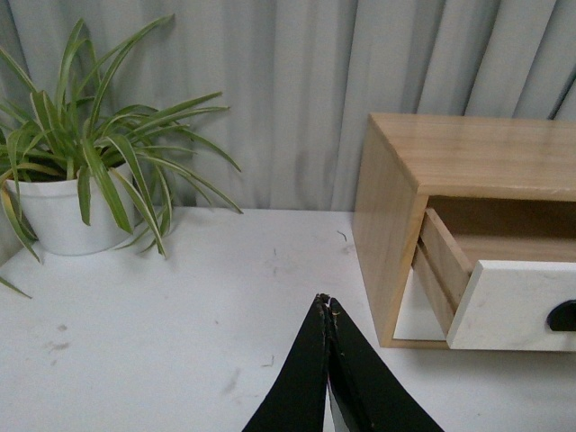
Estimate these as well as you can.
nearer the camera, the surface at <411, 353> or the potted spider plant at <63, 193>: The surface at <411, 353>.
nearer the camera, the surface at <390, 40> or the surface at <178, 135>: The surface at <390, 40>.
nearer the camera, the surface at <338, 272> or the surface at <236, 314>: The surface at <236, 314>.
nearer the camera, the surface at <449, 409> or the surface at <231, 26>: The surface at <449, 409>.
dist the surface at <411, 353> to the potted spider plant at <63, 193>: 0.492m.
the surface at <231, 26>–the surface at <178, 135> distance: 0.196m.
distance between the surface at <338, 272> and the surface at <236, 314>: 0.173m.
